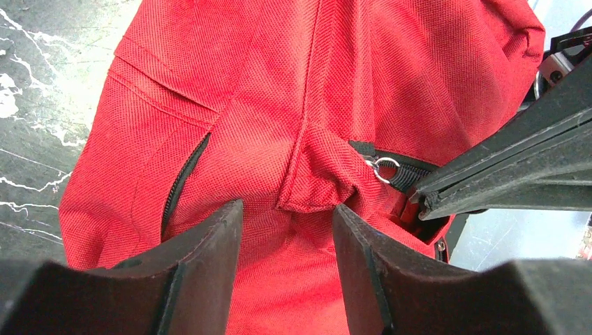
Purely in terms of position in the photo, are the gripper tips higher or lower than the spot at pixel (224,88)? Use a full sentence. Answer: In the photo, the gripper tips appear lower than the spot at pixel (224,88).
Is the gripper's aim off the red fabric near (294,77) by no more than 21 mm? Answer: no
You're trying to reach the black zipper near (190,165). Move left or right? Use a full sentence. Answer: In the photo, the black zipper near (190,165) is found to the left of the gripper.
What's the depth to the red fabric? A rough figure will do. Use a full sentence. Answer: The z-distance from the camera to the red fabric is 140 mm.
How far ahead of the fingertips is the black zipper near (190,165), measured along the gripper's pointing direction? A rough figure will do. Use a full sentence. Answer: The approach depth from the fingertips to the black zipper near (190,165) is about 6 mm.
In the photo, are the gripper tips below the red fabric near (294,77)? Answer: Yes.
